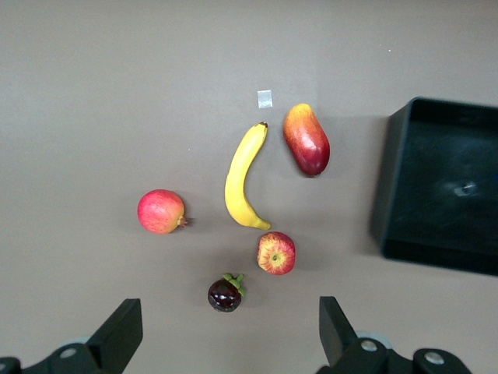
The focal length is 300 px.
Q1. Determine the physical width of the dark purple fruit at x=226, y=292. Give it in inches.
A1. My estimate is 2.6 in.

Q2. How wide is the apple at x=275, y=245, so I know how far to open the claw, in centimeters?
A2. Looks like 6.4 cm.

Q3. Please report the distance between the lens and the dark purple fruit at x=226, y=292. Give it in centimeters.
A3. Roughly 52.9 cm from the viewpoint.

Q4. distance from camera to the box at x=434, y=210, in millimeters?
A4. I'd say 546 mm.

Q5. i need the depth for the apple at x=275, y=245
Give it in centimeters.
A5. Its depth is about 50.2 cm.

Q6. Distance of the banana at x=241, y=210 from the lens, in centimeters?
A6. Close to 52.7 cm.

